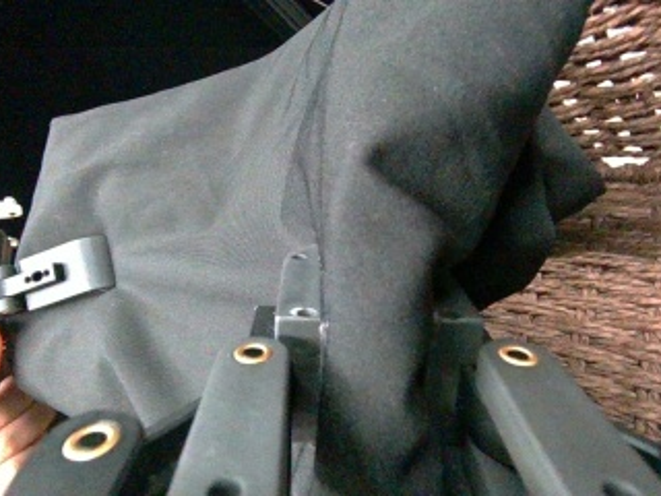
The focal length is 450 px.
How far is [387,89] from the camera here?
0.073m

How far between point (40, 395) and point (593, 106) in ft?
0.877

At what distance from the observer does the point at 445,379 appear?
0.074 meters

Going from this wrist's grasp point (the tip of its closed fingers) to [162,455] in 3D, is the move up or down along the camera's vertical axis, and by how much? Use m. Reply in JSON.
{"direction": "down", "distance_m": 0.022}

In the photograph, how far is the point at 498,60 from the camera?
71 mm

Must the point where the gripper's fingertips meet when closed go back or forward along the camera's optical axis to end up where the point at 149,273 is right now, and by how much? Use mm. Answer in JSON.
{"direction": "forward", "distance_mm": 80}

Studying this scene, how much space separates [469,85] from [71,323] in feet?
0.639

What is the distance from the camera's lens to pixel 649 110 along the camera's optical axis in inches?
7.10

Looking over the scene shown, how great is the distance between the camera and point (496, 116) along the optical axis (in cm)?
7.3

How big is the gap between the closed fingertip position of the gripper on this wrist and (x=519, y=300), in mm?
141

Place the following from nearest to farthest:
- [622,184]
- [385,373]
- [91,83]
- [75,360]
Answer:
[385,373] → [75,360] → [622,184] → [91,83]

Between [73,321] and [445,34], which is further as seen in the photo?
[73,321]

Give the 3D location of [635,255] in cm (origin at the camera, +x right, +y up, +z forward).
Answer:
(12.9, -0.3, 19.5)

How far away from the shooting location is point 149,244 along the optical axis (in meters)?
0.196

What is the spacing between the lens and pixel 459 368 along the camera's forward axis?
7.4cm

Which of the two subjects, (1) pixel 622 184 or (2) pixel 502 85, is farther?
(1) pixel 622 184

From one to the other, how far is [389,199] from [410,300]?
1.6 cm

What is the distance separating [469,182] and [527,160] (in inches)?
1.02

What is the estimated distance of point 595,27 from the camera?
0.511ft

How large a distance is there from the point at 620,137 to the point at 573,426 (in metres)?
0.187

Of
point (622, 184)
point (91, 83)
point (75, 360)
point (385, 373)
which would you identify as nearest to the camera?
point (385, 373)

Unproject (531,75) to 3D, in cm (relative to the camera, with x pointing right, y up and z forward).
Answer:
(3.2, 2.7, 7.2)

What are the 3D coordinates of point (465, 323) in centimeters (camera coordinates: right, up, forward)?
(2.1, -1.2, 7.2)

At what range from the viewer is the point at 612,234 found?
0.671ft

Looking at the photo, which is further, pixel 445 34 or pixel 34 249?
pixel 34 249

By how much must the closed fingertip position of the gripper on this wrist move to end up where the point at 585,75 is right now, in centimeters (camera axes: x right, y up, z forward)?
(9.3, 7.3, 6.2)
